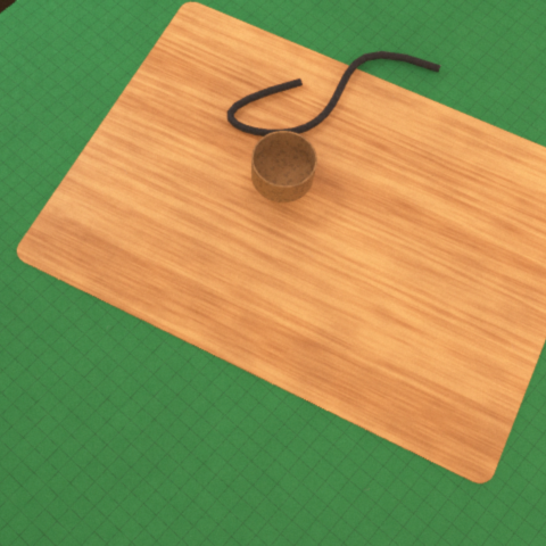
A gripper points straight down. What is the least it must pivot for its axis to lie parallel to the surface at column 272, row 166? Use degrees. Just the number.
90
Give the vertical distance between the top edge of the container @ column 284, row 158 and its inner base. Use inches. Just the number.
0.9
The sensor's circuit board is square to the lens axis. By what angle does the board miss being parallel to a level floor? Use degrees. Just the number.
25
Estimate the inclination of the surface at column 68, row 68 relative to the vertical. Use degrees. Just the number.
90
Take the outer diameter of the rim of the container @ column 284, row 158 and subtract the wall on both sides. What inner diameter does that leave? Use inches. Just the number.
2.0
